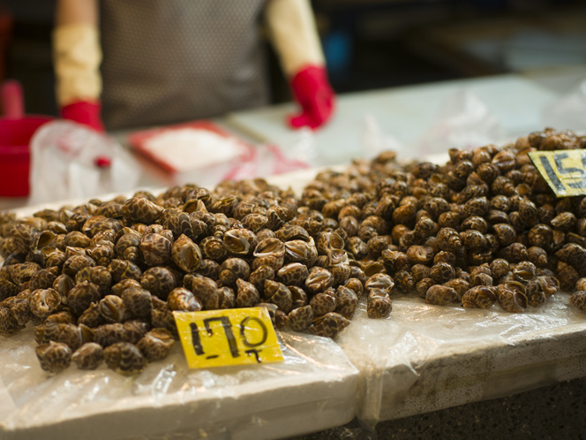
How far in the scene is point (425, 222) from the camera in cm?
138

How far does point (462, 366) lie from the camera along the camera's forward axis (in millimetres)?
1190

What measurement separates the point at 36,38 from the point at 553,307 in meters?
3.25

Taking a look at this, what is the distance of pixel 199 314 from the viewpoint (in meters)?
1.13

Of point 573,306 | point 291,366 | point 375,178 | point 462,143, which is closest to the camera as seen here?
point 291,366

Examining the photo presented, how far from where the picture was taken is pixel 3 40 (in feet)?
10.9

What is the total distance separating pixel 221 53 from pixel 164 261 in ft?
5.93

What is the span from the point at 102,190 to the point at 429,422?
1.10 meters

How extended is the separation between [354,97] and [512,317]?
1.78m

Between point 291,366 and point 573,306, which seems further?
point 573,306

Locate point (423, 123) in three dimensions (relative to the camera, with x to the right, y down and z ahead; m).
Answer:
(0.45, -0.34, 2.61)

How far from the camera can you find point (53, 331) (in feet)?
3.64

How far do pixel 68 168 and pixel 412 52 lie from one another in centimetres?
367

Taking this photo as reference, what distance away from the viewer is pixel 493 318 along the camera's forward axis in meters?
1.27

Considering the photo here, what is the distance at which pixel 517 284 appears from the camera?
1.31 meters

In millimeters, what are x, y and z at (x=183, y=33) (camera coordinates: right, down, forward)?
(-409, -694, 2748)

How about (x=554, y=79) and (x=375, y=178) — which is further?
(x=554, y=79)

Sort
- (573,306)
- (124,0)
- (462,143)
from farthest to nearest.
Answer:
(124,0) → (462,143) → (573,306)

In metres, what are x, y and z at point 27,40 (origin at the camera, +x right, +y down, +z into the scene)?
(-1.38, -0.94, 3.81)

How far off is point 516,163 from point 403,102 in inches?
54.2

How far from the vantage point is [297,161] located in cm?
221

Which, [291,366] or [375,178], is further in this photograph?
[375,178]

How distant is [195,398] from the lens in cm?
104
